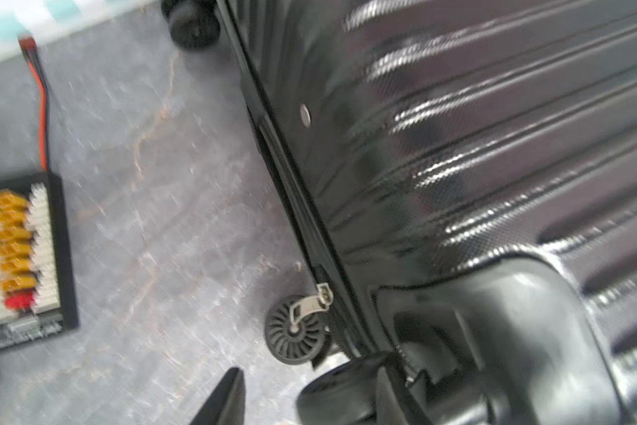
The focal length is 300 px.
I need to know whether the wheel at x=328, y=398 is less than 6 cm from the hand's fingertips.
Yes.
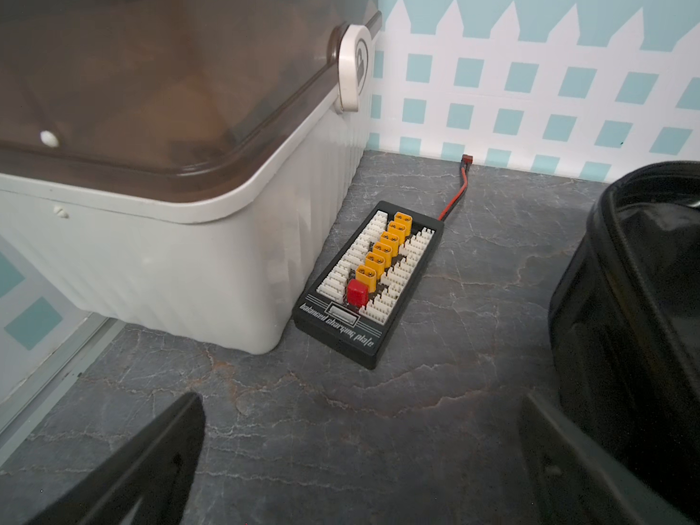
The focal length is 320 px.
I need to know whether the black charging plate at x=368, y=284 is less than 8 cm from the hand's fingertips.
No.
